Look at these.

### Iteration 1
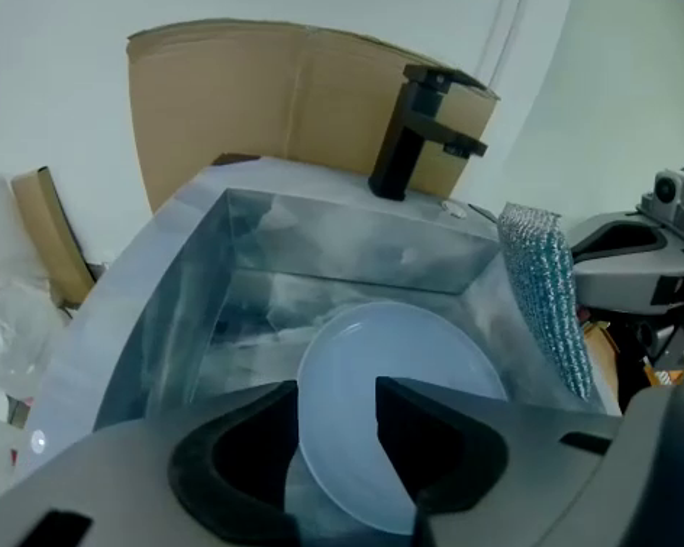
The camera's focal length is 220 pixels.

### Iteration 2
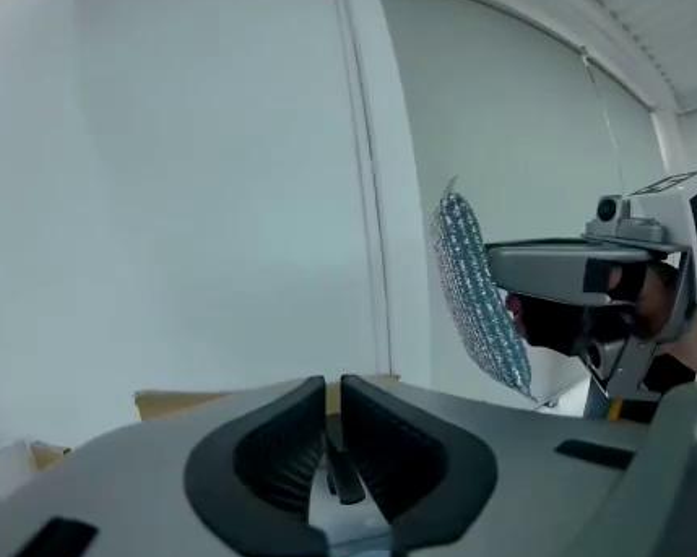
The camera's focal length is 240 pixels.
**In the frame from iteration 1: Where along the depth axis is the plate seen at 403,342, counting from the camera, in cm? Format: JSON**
{"value_cm": 26.9}

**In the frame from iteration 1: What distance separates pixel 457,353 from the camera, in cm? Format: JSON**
{"value_cm": 26.5}

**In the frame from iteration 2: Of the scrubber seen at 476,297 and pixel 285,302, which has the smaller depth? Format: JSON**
{"value": "scrubber seen at 476,297"}

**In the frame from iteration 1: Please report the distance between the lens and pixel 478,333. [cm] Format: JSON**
{"value_cm": 33.1}

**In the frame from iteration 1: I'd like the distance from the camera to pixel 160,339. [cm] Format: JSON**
{"value_cm": 11.6}

